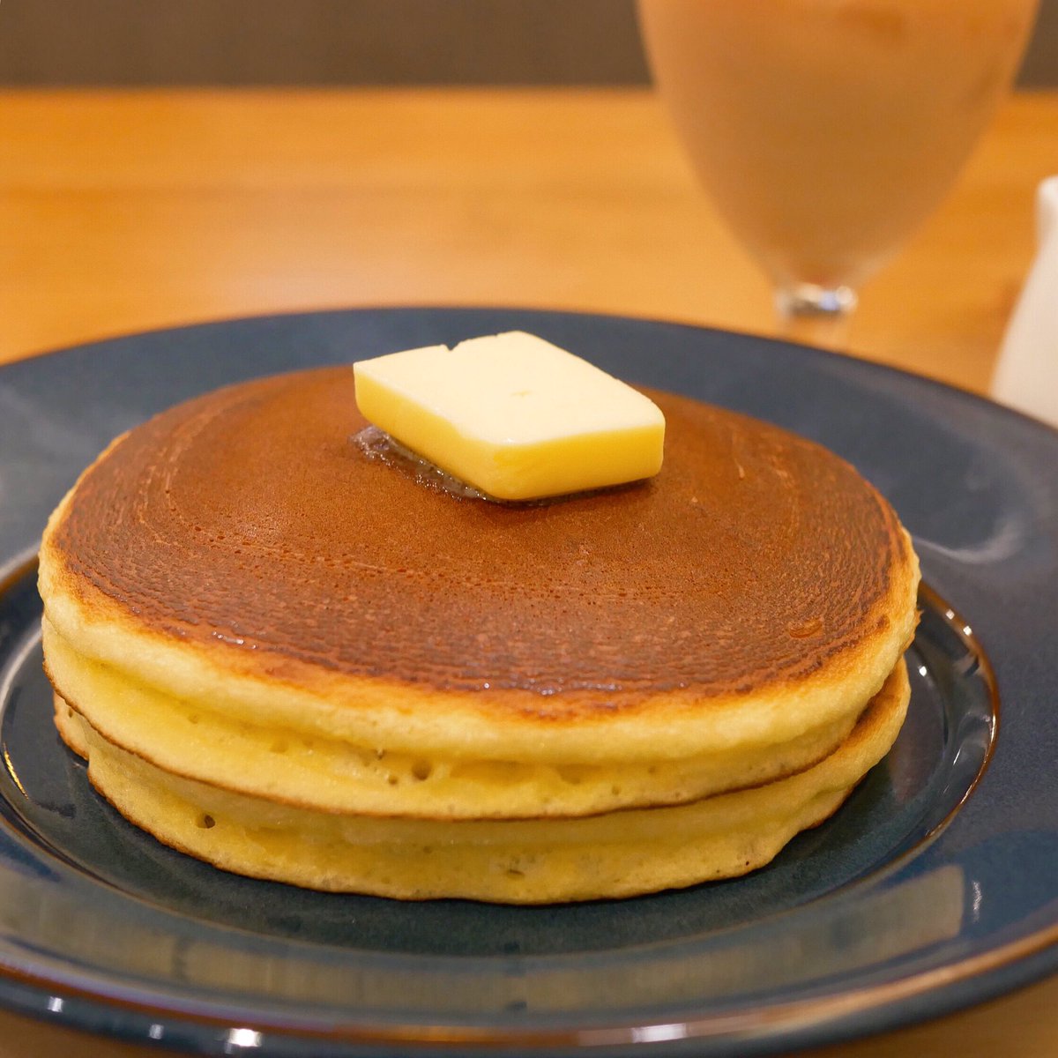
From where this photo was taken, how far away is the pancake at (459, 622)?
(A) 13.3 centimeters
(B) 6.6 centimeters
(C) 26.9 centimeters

C

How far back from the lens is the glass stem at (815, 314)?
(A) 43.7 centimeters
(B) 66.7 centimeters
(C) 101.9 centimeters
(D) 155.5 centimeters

A

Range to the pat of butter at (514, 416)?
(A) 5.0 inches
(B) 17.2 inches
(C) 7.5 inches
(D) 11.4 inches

D

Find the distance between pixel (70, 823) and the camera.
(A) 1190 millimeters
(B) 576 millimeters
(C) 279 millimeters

C

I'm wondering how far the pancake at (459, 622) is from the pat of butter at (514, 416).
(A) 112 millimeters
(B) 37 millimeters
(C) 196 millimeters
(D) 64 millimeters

B

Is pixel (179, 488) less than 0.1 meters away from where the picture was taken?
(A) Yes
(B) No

B

